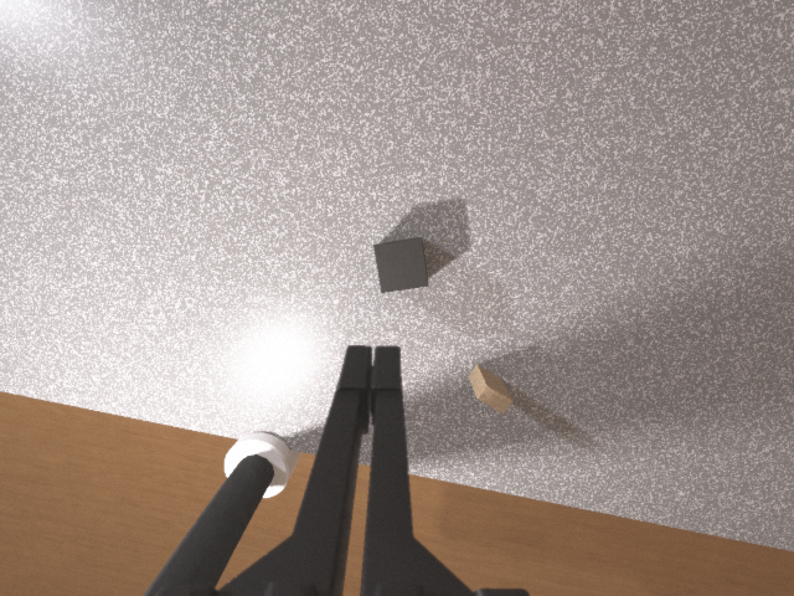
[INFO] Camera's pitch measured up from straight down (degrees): 12
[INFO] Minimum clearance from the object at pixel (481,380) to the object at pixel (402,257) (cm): 12.6
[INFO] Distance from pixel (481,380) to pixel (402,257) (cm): 16.8
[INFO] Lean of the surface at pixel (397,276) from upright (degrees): 90
